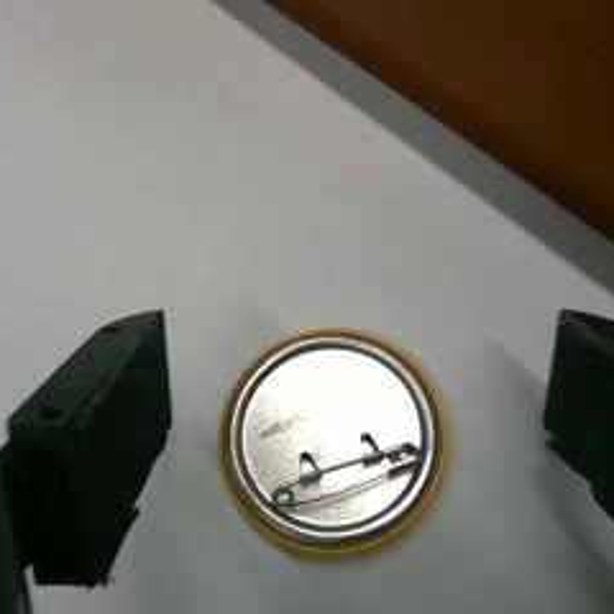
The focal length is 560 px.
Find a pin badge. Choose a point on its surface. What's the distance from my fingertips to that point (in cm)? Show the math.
Where the fingertips would meet: pixel (352, 349), depth ~ 11.2 cm
Pin badge: pixel (331, 443), depth ~ 10.6 cm
Ahead = object depth - fingertip depth = 10.6 - 11.2 = -0.6 cm
Right of the fingertips ~ -0.4 cm
Down from the fingertips ~ 1.8 cm
Total distance = sqrt(ahead**2 + right**2 + down**2) = sqrt((-0.6)**2 + (-0.4)**2 + 1.8**2) = 1.9 cm
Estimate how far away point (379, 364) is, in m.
0.112
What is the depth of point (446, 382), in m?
0.113
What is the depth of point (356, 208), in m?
0.135
